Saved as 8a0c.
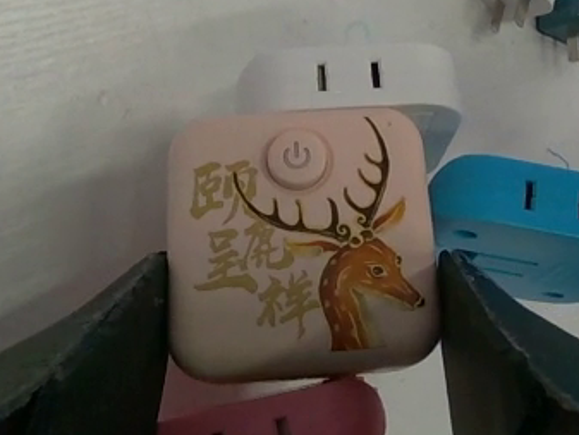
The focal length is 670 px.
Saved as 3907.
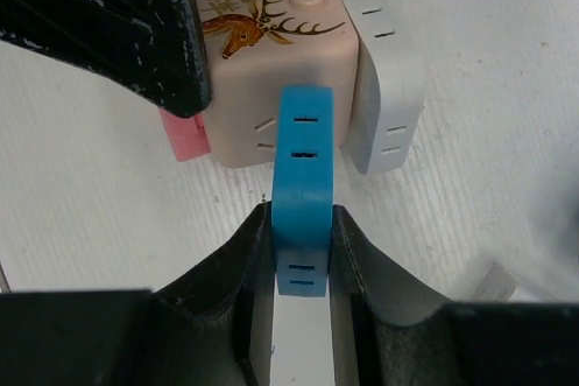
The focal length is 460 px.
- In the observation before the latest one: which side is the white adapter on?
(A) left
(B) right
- (B) right
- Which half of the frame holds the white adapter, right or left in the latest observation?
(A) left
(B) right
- (B) right
